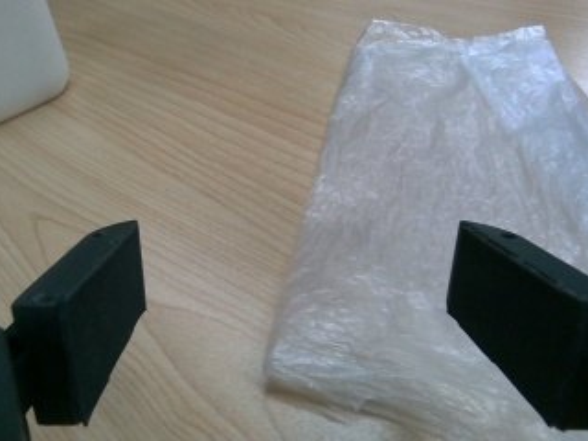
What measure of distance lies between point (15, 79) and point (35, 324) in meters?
0.208

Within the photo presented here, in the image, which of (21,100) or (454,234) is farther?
(21,100)

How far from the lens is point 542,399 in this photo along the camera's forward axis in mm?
75

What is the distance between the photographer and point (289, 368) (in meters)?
0.122

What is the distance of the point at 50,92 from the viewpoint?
0.225 metres

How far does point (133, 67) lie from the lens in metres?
0.259

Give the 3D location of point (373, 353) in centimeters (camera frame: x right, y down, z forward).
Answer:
(2.5, 4.2, 12.7)

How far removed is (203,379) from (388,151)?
0.443 ft

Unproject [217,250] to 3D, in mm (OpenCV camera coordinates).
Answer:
(-30, 12, 155)

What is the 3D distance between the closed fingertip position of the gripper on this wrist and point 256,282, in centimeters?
3.9

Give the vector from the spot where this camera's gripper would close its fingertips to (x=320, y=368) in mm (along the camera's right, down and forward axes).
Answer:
(9, 39, 10)

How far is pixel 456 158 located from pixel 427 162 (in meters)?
0.014

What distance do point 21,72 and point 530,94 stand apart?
0.927ft

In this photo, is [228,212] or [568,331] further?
[228,212]

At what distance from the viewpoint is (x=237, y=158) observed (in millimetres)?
194

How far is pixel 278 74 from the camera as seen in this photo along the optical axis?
0.827ft

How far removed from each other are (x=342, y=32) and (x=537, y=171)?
0.567 ft

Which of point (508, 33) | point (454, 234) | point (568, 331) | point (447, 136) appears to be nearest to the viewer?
point (568, 331)

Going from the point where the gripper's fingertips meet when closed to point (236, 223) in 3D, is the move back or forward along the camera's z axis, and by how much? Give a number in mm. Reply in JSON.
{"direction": "forward", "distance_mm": 53}

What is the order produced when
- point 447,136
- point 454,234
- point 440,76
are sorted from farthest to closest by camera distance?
1. point 440,76
2. point 447,136
3. point 454,234

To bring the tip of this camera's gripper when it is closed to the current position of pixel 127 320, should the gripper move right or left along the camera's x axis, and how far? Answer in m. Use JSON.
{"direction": "left", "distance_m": 0.035}

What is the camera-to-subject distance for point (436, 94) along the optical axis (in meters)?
0.236

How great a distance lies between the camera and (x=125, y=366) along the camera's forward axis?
123 mm

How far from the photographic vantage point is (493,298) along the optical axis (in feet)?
0.283

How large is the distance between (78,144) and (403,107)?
17.7cm

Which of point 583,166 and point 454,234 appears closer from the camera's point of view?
point 454,234

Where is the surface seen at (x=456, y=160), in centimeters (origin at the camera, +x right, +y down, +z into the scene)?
(7.6, -2.8, 19.4)
